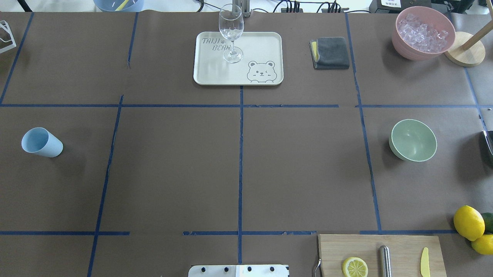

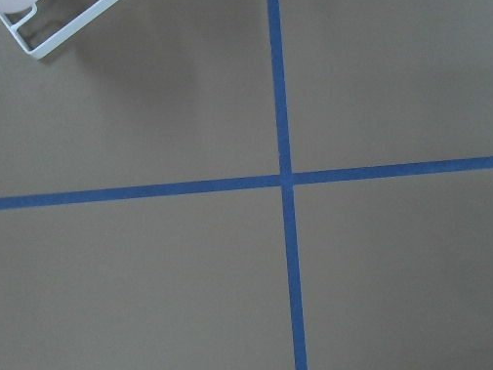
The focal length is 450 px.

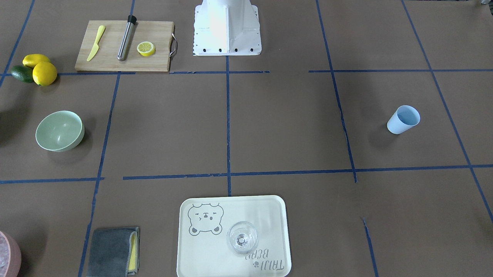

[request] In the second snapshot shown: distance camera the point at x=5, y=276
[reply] 408 mm.
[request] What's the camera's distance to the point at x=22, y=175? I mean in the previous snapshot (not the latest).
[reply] 415 mm.
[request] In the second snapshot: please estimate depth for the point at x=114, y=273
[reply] 400 mm.
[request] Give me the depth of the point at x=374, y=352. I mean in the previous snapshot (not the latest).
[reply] 376 mm.
